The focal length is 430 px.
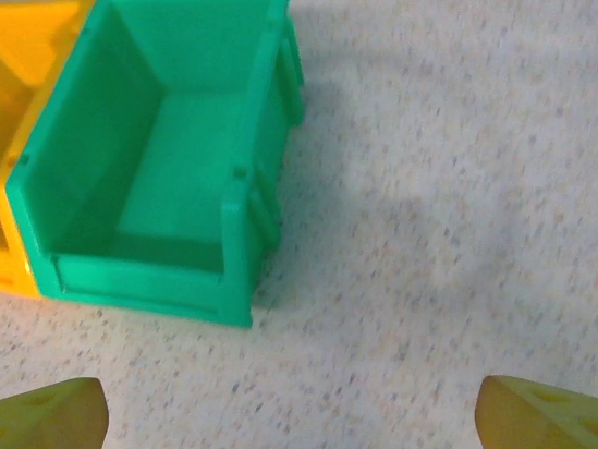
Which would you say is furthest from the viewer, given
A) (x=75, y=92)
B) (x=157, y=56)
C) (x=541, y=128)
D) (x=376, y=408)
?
(x=157, y=56)

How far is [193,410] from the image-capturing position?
218 mm

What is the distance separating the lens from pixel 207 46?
0.922 ft

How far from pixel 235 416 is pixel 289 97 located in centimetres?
18.5

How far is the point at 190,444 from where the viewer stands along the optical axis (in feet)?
0.69

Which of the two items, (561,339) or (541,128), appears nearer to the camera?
(561,339)

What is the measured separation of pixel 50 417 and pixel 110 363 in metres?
0.18

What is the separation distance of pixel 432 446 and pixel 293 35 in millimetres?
227

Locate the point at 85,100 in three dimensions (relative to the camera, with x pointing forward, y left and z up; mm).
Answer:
(245, 125, 72)

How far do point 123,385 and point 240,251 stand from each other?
0.362 feet

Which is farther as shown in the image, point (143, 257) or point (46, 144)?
point (143, 257)

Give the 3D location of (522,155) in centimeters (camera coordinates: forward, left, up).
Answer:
(25.3, -13.0, 4.0)

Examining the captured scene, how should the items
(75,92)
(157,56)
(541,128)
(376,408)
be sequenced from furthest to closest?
1. (157,56)
2. (541,128)
3. (75,92)
4. (376,408)

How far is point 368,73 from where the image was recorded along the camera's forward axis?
0.30 meters

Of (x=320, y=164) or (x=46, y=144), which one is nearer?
(x=46, y=144)

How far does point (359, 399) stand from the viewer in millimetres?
208

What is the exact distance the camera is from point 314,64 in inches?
12.27

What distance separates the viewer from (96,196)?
259mm

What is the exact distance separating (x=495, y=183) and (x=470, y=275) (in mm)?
58

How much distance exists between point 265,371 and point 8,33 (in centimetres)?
29.1

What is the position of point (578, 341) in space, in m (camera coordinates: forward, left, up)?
(0.204, -0.133, -0.056)

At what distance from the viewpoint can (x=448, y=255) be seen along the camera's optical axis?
0.765 ft

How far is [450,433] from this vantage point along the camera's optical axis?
19.5cm
